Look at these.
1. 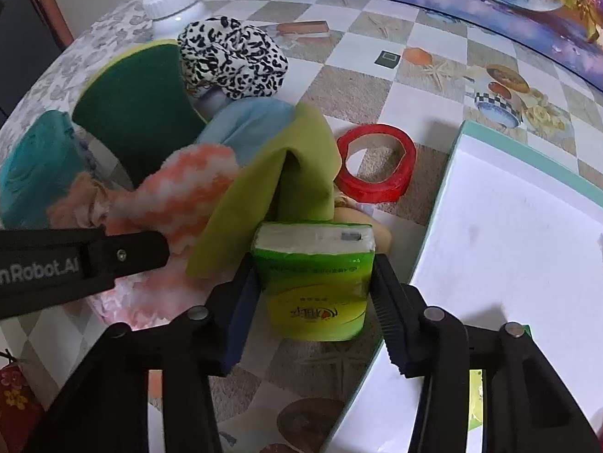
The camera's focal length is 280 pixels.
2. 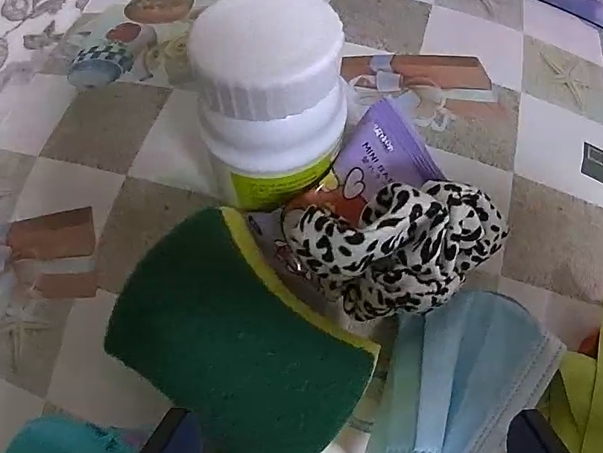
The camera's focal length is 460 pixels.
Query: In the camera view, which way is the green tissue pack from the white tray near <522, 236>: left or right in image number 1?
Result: left
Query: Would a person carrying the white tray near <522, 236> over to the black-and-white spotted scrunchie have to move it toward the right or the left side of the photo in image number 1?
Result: left
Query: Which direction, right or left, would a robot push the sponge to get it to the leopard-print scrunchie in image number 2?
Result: right
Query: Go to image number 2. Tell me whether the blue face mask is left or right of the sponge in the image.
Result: right
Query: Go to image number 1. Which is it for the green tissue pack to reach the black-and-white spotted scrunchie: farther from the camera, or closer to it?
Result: farther
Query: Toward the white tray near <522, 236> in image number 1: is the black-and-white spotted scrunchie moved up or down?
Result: down
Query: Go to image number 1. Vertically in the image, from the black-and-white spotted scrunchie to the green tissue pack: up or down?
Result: down
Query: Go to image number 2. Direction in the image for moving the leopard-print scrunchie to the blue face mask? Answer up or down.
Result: down
